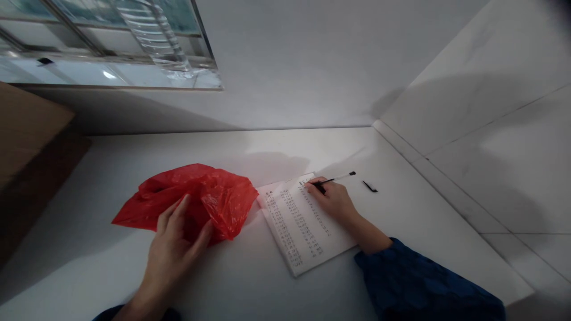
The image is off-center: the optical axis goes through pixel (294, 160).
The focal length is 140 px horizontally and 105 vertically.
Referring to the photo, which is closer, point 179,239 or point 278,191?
point 179,239

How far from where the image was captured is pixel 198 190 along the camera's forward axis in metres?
0.263

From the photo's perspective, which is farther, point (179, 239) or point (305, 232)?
point (305, 232)

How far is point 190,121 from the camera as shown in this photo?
14.76 inches

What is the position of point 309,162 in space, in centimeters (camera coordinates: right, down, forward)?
(4.3, 0.7, 40.5)

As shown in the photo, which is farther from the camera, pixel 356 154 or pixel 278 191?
pixel 356 154

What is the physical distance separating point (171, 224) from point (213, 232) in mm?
62

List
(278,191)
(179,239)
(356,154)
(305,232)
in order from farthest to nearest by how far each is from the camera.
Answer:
(356,154) > (278,191) > (305,232) > (179,239)

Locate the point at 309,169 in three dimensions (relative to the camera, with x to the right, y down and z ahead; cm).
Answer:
(4.0, 3.2, 38.6)

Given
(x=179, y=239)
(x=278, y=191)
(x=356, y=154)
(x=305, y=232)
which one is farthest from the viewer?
(x=356, y=154)

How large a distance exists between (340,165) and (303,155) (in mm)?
114

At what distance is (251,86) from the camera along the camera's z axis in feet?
1.087

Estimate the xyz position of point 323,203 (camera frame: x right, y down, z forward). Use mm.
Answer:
(58, 117, 285)

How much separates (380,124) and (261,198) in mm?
554

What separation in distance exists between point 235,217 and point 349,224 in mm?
204

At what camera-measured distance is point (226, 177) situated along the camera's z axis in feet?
0.807

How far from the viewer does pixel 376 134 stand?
55.5 centimetres

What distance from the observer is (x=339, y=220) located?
0.894ft

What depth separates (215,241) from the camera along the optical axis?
23.5cm

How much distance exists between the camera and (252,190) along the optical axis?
22.4cm

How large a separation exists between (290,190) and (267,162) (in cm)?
12.2

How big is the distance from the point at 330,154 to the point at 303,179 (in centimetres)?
15.0

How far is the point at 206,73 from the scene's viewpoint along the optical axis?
0.353 metres
